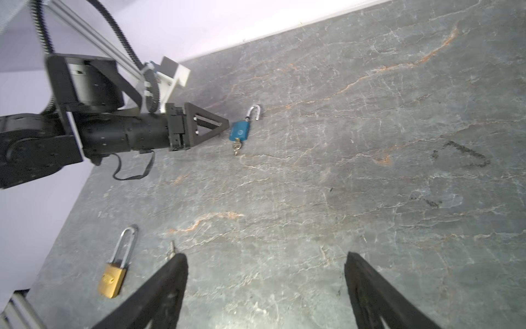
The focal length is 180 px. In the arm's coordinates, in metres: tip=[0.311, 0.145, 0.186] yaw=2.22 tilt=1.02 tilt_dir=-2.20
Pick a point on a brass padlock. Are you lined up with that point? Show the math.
Brass padlock: at (112, 279)
Spot straight below the gripper: (322, 262)
Offset right in the picture ≈ -0.392 m
Offset up in the picture ≈ -0.025 m
Picture right, in the arm's axes = (cos(yaw), sin(yaw)) = (cos(2.22), sin(2.22)) = (-0.605, 0.797)
Picture up, in the arm's axes = (-sin(yaw), cos(yaw)) = (-0.797, -0.605)
Move = offset right × picture right + offset up × picture up = -0.392 × (-0.605, 0.797) + (-0.025) × (-0.797, -0.605) = (0.257, -0.297) m
New position = tip + move = (0.311, 0.145) + (0.257, -0.297) = (0.568, -0.152) m
Length of the move = √(0.257² + (-0.297)²) = 0.393 m
Lined up (within 0.02 m)? 0.393 ≥ 0.02, so no
